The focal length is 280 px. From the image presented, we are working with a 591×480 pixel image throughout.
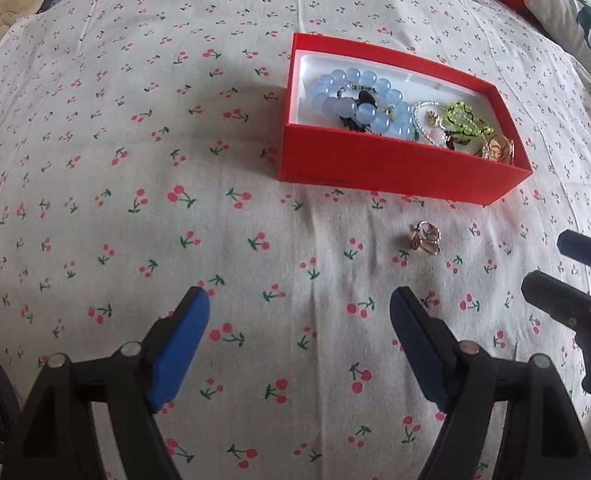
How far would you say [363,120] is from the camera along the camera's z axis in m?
0.140

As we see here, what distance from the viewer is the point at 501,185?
0.165 m

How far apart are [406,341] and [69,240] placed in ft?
0.658

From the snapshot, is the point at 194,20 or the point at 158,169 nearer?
the point at 158,169

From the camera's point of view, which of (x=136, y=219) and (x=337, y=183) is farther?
(x=337, y=183)

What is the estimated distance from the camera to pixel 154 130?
6.99 inches

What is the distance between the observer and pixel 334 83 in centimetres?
16.4

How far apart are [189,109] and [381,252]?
171mm

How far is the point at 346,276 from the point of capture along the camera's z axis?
6.42 inches

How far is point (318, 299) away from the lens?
0.156m

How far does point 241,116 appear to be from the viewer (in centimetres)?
18.8

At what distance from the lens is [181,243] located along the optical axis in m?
0.153

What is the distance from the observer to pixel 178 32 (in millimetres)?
220

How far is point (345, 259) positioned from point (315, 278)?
2.2 centimetres

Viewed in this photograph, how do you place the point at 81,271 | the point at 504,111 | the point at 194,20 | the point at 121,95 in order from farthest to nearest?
the point at 194,20, the point at 121,95, the point at 504,111, the point at 81,271

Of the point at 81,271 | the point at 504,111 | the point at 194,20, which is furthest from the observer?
the point at 194,20

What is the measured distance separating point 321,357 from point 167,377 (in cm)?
9.2

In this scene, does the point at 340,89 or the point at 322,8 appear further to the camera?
the point at 322,8

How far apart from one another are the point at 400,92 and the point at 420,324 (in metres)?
0.152

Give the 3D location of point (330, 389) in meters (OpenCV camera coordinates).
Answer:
(0.018, 0.080, 0.136)

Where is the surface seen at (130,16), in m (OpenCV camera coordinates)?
(-0.209, -0.272, 0.223)

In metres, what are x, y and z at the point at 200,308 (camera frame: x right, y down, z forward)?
(-0.036, 0.027, 0.103)

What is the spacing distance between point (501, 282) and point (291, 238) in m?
0.156
